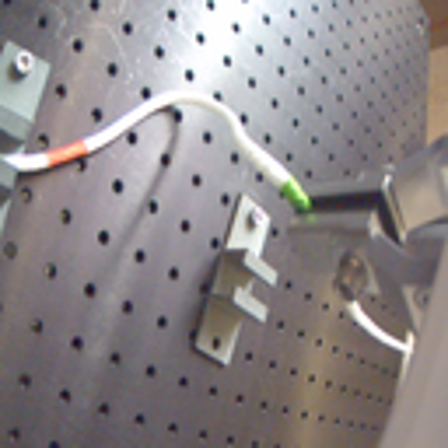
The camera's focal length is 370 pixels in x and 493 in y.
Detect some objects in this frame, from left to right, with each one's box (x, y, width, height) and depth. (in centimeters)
1. metal bracket: [0, 42, 49, 192]; 17.6 cm
2. metal bracket: [196, 196, 80, 168]; 23.6 cm

